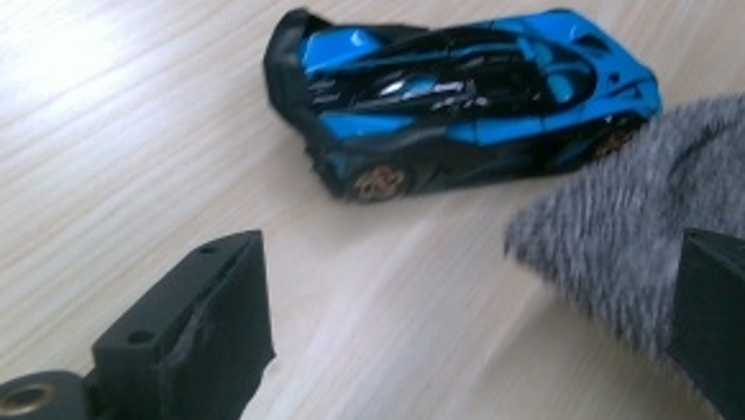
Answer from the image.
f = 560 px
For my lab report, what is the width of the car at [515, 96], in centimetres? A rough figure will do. 6
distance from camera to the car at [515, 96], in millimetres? 190
